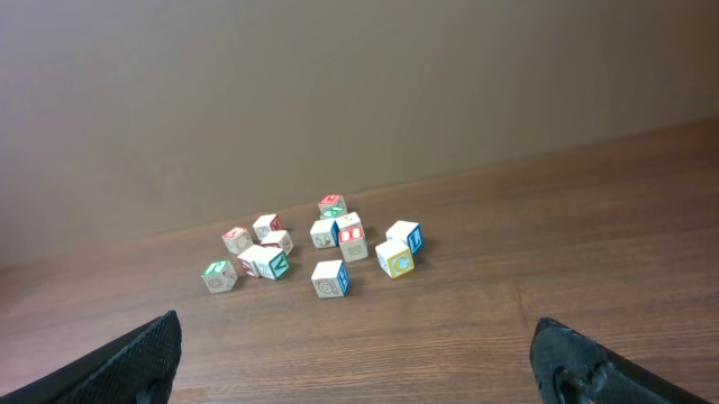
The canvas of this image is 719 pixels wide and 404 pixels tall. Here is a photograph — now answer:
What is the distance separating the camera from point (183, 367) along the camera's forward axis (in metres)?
0.37

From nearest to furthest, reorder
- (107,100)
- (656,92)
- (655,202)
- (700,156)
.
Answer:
(655,202)
(700,156)
(656,92)
(107,100)

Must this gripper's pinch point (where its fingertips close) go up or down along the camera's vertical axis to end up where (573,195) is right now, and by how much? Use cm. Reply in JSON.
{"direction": "up", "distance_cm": 4.1}

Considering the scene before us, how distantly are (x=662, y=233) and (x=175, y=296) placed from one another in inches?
22.71

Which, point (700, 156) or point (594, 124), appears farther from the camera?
point (594, 124)

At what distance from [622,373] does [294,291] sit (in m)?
0.40

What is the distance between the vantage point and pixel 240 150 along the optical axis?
633mm

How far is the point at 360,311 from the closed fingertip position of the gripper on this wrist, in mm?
290

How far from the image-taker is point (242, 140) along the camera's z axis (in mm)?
623

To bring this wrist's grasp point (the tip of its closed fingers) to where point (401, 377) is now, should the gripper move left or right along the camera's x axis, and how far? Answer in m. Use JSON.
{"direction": "right", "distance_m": 0.037}

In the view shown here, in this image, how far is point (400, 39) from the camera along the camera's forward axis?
52.5 centimetres

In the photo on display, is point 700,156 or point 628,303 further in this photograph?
point 700,156

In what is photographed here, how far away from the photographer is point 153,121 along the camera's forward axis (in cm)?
62.2

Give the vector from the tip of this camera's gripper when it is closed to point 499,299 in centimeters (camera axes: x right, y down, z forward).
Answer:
(13.3, 5.6, 24.2)

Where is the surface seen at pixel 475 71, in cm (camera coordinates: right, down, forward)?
(17.6, -19.1, 53.5)

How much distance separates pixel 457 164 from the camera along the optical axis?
60.6cm

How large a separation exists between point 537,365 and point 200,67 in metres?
0.61

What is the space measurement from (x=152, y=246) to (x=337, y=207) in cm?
39.2

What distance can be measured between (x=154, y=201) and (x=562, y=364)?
2.489ft

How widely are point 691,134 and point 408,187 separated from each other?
400 millimetres

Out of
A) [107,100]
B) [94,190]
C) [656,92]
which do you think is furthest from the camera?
[94,190]

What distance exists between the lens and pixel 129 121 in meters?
0.63

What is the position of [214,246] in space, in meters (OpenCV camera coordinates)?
(-0.239, 0.076, 0.611)

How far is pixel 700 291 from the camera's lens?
287 millimetres

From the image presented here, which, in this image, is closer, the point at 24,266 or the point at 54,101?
the point at 54,101

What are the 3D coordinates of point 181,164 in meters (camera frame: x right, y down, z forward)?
(-0.316, -0.066, 0.656)

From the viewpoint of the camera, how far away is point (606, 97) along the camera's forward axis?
1.750ft
